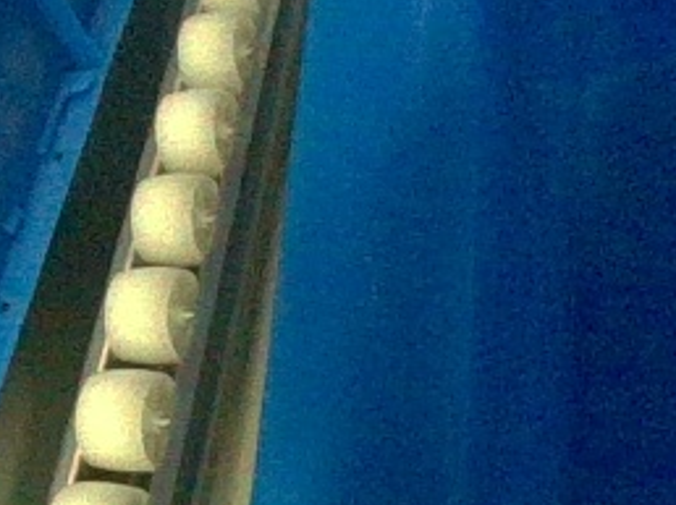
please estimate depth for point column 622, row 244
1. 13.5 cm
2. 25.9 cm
2.
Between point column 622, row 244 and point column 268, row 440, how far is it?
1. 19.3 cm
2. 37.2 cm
1.
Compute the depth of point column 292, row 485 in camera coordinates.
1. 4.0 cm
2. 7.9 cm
2.
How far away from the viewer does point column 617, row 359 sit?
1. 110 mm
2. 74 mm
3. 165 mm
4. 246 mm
4.
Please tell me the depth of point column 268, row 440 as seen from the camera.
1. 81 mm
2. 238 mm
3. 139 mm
1.
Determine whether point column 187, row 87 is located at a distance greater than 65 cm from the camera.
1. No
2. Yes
1.
